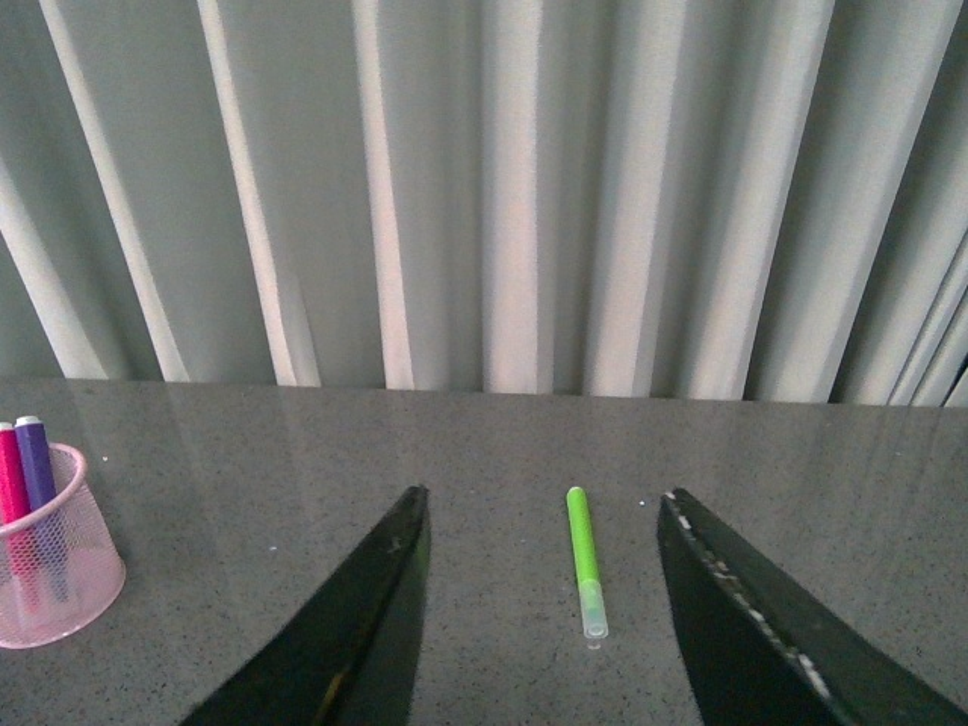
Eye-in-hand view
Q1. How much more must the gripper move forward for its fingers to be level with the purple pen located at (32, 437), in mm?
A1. 234mm from the fingertips.

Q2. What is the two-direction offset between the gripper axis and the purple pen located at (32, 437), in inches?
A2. It's 11.8in left and 6.3in down in the gripper's frame.

